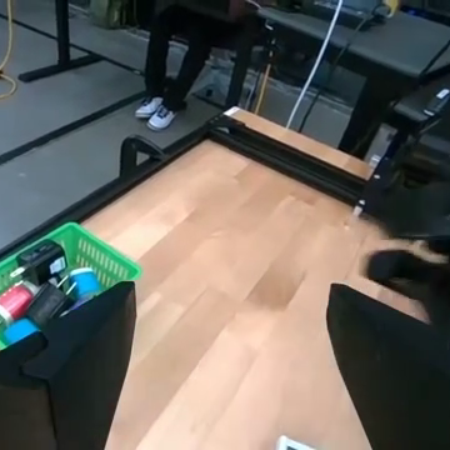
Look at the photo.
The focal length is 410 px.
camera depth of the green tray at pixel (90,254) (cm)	46.5
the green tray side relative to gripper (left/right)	left
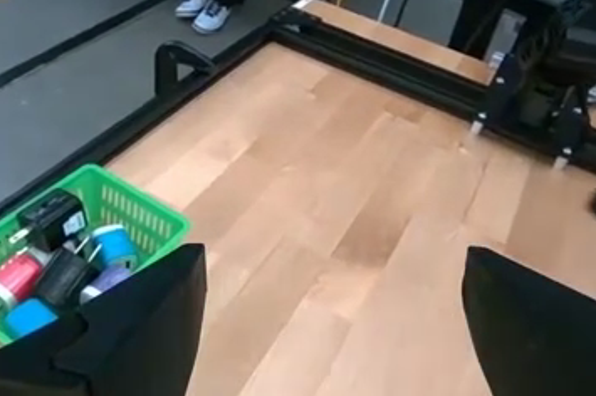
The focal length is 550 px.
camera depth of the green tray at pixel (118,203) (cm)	45.9
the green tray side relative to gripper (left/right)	left
